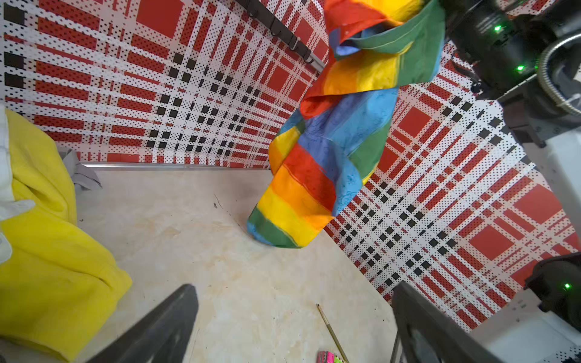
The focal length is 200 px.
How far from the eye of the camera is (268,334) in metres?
0.392

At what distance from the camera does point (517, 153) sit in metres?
0.528

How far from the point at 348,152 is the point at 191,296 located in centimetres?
33.1

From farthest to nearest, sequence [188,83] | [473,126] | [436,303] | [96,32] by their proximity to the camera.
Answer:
1. [436,303]
2. [473,126]
3. [188,83]
4. [96,32]

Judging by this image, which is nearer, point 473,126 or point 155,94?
point 155,94

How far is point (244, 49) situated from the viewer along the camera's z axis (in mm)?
552

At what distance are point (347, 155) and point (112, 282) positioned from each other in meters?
0.405

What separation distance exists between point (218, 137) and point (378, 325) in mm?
723

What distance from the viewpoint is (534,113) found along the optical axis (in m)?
0.264

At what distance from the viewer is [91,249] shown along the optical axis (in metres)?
0.289

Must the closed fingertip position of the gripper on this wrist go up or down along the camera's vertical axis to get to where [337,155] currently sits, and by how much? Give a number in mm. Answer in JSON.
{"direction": "up", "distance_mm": 93}

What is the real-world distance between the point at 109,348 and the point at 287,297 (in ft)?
1.532

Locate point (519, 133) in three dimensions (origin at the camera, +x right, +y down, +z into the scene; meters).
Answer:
(0.324, -0.062, 0.290)

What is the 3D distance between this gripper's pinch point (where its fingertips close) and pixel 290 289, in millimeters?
450

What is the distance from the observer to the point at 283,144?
462mm

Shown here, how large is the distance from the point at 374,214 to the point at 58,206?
77.3cm

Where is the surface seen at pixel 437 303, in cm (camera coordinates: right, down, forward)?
(45.3, 36.3, 63.7)

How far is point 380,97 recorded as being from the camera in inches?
13.14

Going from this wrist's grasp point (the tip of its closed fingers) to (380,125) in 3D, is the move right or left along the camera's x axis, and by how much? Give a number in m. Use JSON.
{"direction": "right", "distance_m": 0.152}

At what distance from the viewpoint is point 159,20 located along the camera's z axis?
40.6cm

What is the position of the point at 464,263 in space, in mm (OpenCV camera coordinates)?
(504, 231, 597)

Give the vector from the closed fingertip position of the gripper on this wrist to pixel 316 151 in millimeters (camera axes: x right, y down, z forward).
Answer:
(49, -104, 313)

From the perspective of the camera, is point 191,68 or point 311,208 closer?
point 311,208

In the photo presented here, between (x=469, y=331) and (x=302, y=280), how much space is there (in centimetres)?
51.9

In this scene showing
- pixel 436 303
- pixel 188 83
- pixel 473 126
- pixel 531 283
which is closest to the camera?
pixel 531 283

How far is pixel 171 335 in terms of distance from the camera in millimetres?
83

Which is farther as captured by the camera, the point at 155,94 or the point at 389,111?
the point at 155,94
